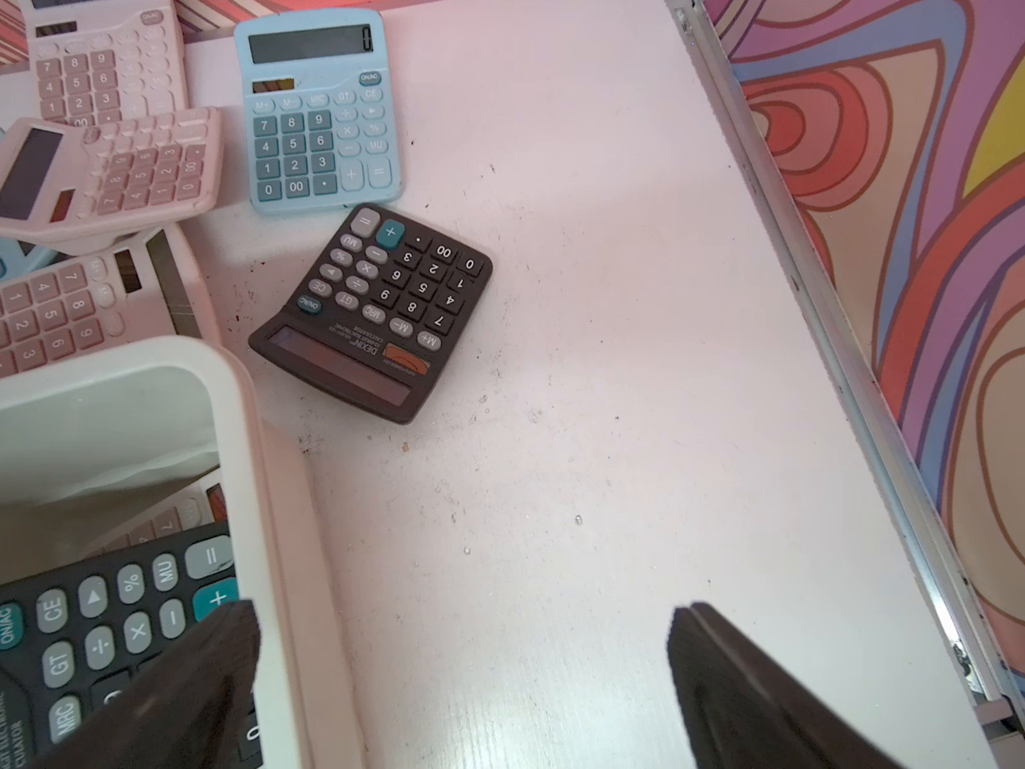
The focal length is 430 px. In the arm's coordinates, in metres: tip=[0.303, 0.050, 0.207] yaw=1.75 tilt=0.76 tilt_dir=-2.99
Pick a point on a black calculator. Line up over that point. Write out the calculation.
Black calculator: at (362, 334)
Where the gripper would land: (468, 559)
Offset right in the image ≈ -0.074 m
Offset up in the image ≈ 0.135 m
Image right, in the arm's axes = (cos(yaw), sin(yaw)) = (cos(1.75), sin(1.75)) = (-0.178, 0.984)
Image up, in the arm's axes = (-sin(yaw), cos(yaw)) = (-0.984, -0.178)
Move = offset right × image right + offset up × image up = -0.074 × (-0.178, 0.984) + 0.135 × (-0.984, -0.178) = (-0.120, -0.097) m
New position = tip + move = (0.303, 0.050) + (-0.120, -0.097) = (0.183, -0.047) m
Distance to move = √((-0.120)² + (-0.097)²) = 0.154 m
Lined up before moving (within 0.02 m)? 0.154 ≥ 0.02, so no
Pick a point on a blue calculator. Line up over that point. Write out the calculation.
Blue calculator: at (316, 65)
Where the gripper would land: (468, 559)
Offset right in the image ≈ -0.128 m
Offset up in the image ≈ 0.352 m
Image right, in the arm's axes = (cos(yaw), sin(yaw)) = (cos(1.75), sin(1.75)) = (-0.178, 0.984)
Image up, in the arm's axes = (-sin(yaw), cos(yaw)) = (-0.984, -0.178)
Move = offset right × image right + offset up × image up = -0.128 × (-0.178, 0.984) + 0.352 × (-0.984, -0.178) = (-0.324, -0.189) m
New position = tip + move = (0.303, 0.050) + (-0.324, -0.189) = (-0.021, -0.139) m
Distance to move = √((-0.324)² + (-0.189)²) = 0.375 m
Lined up before moving (within 0.02 m)? 0.375 ≥ 0.02, so no
